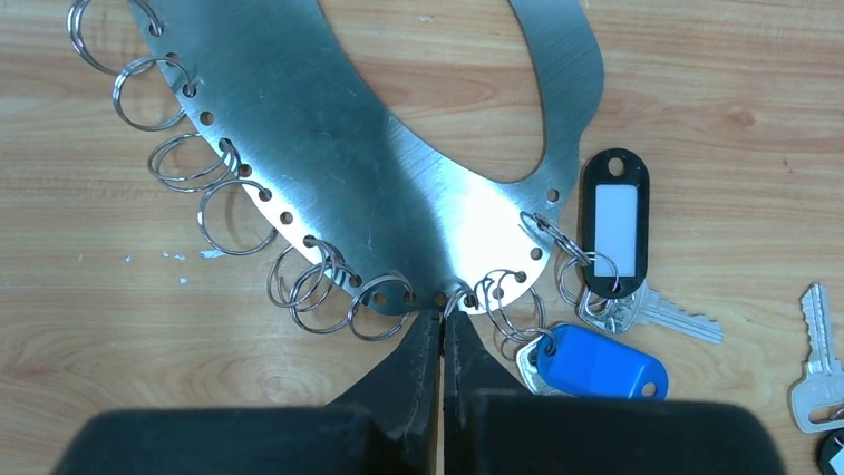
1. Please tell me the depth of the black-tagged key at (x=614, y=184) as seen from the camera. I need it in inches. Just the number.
6.0
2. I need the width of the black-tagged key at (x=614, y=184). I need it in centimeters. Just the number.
2.1
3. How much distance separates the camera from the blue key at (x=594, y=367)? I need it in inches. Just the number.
6.2
